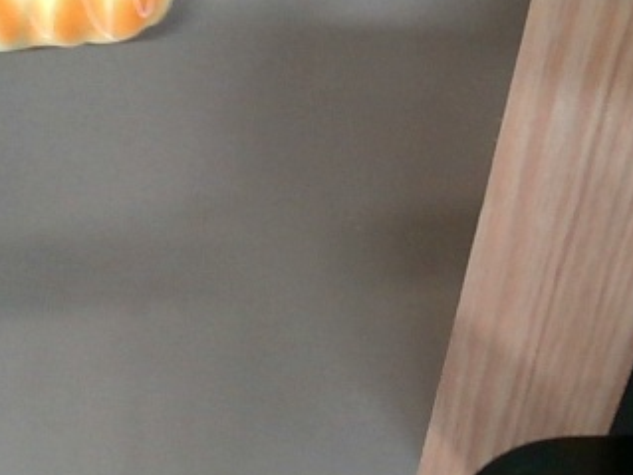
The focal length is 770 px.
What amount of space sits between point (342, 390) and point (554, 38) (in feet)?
0.854

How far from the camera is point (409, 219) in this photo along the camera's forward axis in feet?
1.278

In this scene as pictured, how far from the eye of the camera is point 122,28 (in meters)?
0.310

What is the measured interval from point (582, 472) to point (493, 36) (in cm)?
26.9

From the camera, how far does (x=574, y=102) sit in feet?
0.623

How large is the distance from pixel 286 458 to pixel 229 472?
3.4cm

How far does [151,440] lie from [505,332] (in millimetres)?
266

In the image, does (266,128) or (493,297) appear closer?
(493,297)

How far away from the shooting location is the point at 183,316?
0.389 meters

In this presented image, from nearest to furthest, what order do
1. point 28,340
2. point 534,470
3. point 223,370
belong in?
1. point 534,470
2. point 28,340
3. point 223,370

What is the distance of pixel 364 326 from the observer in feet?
1.343

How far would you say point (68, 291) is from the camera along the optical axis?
1.223 feet

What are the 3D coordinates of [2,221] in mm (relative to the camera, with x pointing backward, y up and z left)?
(-354, 7, 147)

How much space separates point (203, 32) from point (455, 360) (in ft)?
0.610

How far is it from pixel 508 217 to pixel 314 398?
9.19 inches

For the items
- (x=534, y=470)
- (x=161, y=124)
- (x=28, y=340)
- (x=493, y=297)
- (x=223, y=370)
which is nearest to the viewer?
(x=534, y=470)

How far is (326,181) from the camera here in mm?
375

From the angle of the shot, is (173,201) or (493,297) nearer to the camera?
(493,297)

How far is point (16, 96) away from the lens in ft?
1.097

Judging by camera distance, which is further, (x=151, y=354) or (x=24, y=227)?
(x=151, y=354)

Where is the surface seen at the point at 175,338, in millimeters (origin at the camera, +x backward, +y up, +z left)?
(-393, -53, 73)

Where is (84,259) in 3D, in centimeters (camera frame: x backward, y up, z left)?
(-36.8, -1.1, 11.3)

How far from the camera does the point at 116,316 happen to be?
38.2cm
